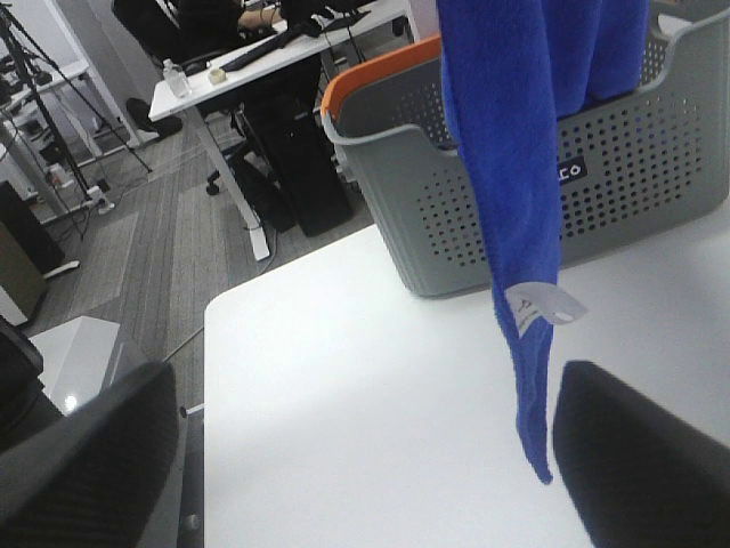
Of point column 146, row 336 and point column 16, row 101, the more remote from the camera is point column 16, row 101.
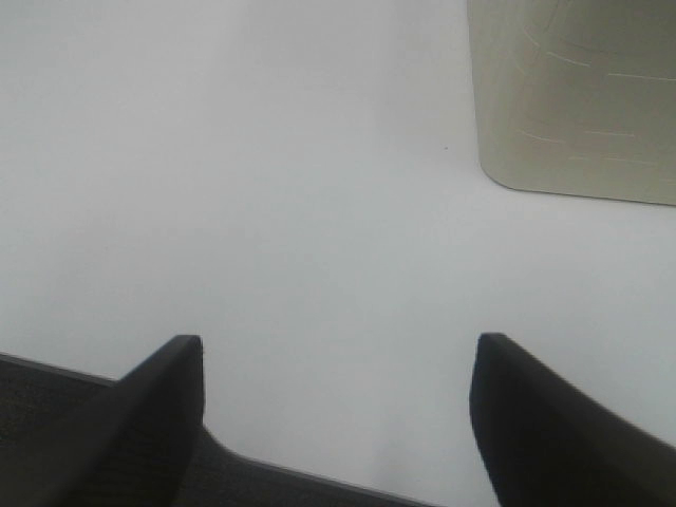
Of point column 151, row 183 and point column 227, row 78, the more remote from the camera is point column 227, row 78.
